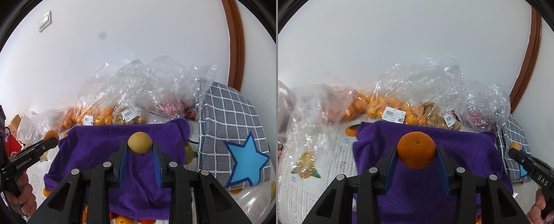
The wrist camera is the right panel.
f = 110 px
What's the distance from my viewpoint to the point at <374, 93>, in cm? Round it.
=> Approximately 29 cm.
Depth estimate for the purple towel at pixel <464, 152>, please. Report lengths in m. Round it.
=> Approximately 0.26 m.
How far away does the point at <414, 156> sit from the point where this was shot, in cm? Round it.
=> It's roughly 10 cm from the lens.
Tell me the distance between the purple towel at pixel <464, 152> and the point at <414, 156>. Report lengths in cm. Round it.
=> Roughly 22 cm in a straight line.
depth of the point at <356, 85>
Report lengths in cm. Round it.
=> Roughly 33 cm.
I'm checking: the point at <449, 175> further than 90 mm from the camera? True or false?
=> False
